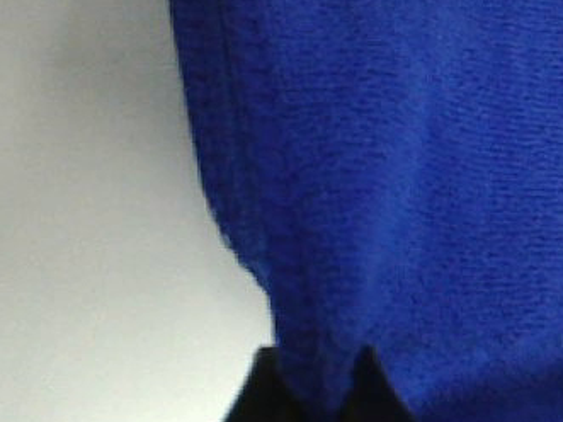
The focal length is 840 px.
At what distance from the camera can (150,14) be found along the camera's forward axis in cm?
14.1

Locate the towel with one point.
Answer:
(533, 123)

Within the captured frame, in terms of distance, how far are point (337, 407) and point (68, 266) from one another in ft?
0.213

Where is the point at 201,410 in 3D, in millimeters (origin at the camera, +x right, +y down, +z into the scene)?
(-16, 39, 168)

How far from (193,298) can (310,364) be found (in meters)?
0.053

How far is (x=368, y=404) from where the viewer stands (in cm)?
9.8

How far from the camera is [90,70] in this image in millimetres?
139

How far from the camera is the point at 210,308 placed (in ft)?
0.527

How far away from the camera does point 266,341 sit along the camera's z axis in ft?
0.550

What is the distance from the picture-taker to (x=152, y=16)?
0.141m

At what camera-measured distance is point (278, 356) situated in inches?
4.38

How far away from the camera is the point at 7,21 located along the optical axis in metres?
0.131

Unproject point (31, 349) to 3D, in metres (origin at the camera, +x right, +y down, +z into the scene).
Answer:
(-0.043, 0.024, 0.149)

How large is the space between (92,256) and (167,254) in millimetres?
13

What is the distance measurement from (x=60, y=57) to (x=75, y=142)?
1.4 centimetres
